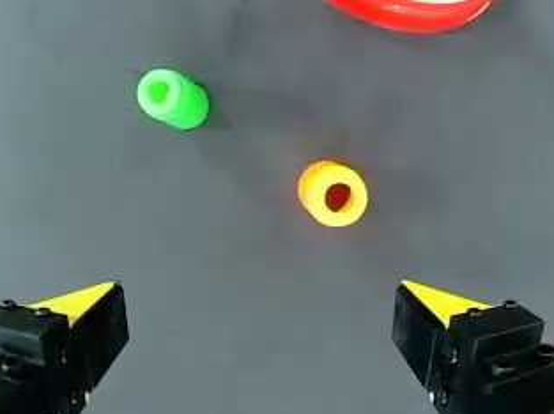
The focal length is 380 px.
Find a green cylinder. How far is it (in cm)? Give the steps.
Pixel: (170, 98)
Edges: (161, 121), (183, 77)
Size in the image = √((183 - 161)² + (121 - 77)²) = 49 px
True size ≈ 2.3 cm
Depth = focal length · true size / size in the image = 380 · 2.3 / 49 = 17.8 cm
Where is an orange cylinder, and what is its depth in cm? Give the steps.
Pixel: (331, 188)
Edges: (311, 215), (354, 171)
Size in the image = √((354 - 311)² + (215 - 171)²) = 62 px
True size ≈ 2.8 cm
Depth = focal length · true size / size in the image = 380 · 2.8 / 62 = 17.2 cm
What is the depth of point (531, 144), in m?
0.211
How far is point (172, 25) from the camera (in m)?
0.225
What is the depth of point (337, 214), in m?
0.164
